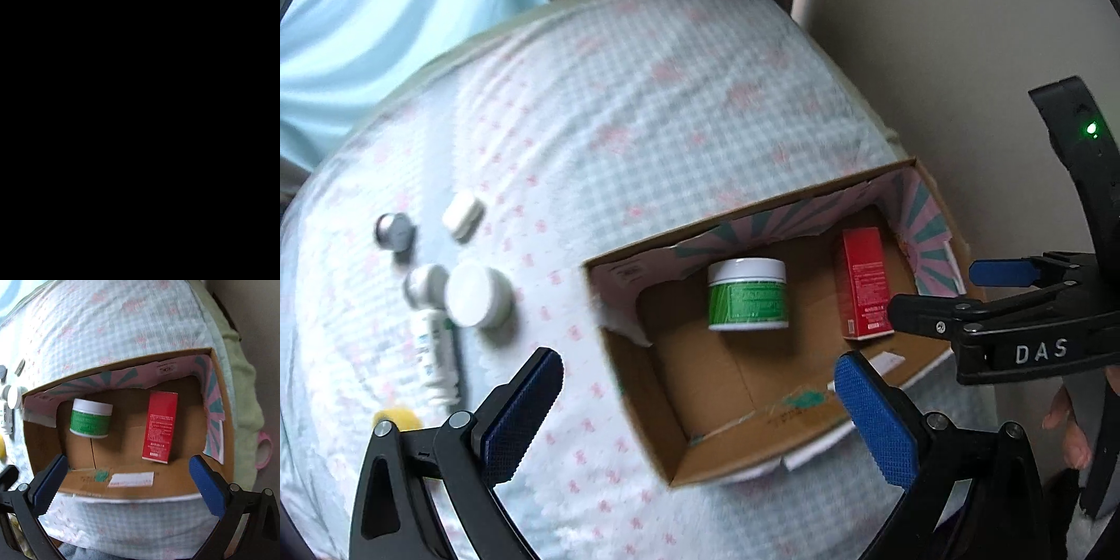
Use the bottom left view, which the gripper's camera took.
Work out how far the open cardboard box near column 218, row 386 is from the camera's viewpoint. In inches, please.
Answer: Approximately 5.3 in.
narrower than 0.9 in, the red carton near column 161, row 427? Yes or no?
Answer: No.
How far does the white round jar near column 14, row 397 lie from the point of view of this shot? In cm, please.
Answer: Approximately 30.6 cm.
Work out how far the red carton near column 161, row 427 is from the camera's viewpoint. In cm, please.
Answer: Approximately 20.2 cm.
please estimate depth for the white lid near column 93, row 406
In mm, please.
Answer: Approximately 209 mm.
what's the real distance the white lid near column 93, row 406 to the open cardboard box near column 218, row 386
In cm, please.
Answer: Approximately 17.1 cm.
